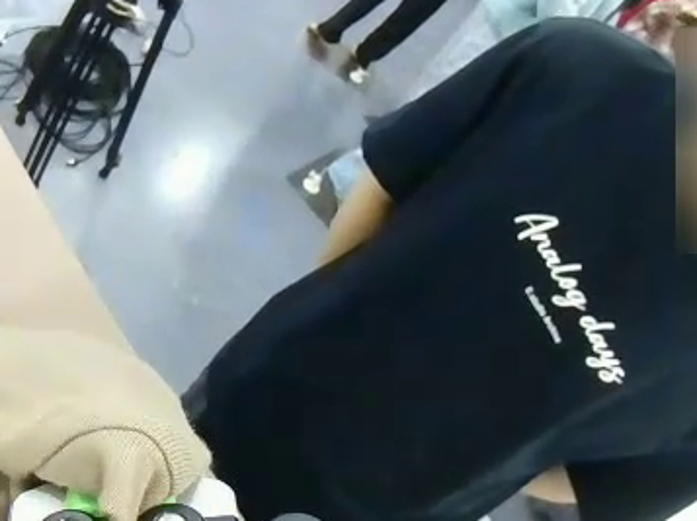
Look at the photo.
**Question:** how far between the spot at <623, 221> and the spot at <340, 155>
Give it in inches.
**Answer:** 75.6

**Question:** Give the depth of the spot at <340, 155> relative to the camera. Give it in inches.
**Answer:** 91.1

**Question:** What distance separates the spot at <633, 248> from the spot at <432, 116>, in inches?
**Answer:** 7.3

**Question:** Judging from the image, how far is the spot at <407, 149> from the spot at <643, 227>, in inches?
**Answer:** 7.8

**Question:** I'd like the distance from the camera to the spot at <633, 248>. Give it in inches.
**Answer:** 17.0

